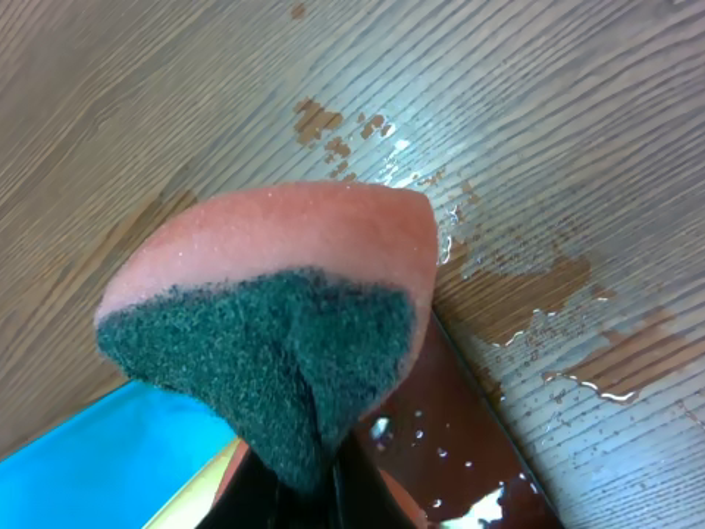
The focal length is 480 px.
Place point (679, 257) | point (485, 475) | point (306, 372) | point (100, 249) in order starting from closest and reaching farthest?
point (306, 372), point (679, 257), point (485, 475), point (100, 249)

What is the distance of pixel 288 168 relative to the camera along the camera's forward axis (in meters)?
0.386

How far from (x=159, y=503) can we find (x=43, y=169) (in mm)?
348

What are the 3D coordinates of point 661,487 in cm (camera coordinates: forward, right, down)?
(36.0, 21.9, 15.9)

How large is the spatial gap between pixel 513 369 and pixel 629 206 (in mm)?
139

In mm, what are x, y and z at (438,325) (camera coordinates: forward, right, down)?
(375, 65, 47)

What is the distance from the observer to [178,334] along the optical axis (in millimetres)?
71

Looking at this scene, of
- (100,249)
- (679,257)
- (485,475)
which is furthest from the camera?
(100,249)

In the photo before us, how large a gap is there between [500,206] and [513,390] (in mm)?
138

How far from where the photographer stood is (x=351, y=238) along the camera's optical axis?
0.077m

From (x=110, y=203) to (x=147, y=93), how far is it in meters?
0.107

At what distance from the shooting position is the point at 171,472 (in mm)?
444

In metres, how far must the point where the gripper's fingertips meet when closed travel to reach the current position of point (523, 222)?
0.299

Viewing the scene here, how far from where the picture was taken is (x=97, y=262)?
436mm

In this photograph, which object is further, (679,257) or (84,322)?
(84,322)

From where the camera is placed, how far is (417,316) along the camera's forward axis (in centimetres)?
7.6

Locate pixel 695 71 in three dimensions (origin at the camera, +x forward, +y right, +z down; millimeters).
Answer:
(324, 218, -123)

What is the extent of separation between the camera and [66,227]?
1.437 feet

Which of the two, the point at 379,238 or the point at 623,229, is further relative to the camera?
the point at 623,229

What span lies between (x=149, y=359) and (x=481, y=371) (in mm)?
335

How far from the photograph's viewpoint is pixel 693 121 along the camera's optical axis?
1.073 ft

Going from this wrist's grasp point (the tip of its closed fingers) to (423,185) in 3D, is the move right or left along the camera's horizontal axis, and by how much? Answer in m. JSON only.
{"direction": "right", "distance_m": 0.062}

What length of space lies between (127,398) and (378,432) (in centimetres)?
24.3

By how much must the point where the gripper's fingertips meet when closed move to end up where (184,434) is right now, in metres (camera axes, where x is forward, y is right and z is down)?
(0.340, -0.149, 0.125)

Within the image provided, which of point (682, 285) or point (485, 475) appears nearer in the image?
point (682, 285)

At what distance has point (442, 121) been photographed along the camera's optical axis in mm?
358

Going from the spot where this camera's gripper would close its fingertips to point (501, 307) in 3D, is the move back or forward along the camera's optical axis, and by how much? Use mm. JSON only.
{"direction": "forward", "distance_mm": 272}
